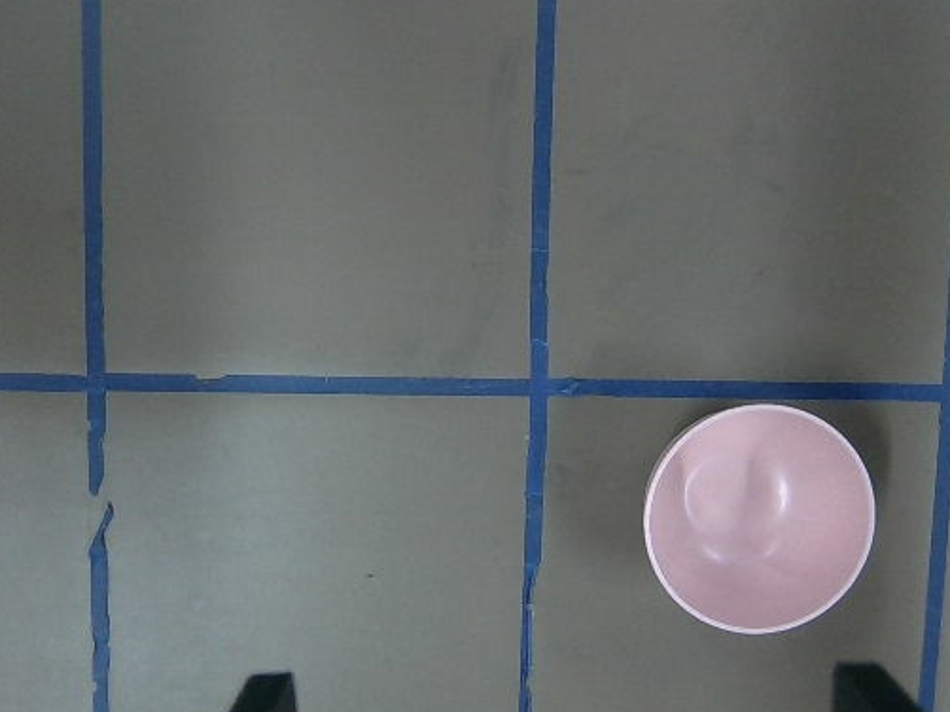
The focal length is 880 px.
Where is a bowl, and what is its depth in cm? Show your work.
Pixel: (761, 510)
Endpoints: (647, 533), (874, 505)
Apparent span = √((874 − 647)² + (533 − 505)²) = 229 px
Actual span ≈ 11.8 cm
Depth = focal length × actual span / apparent span = 880 × 11.8 / 229 = 45.3 cm
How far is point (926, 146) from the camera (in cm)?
48.5
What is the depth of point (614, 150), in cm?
47.8
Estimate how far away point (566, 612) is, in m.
0.505
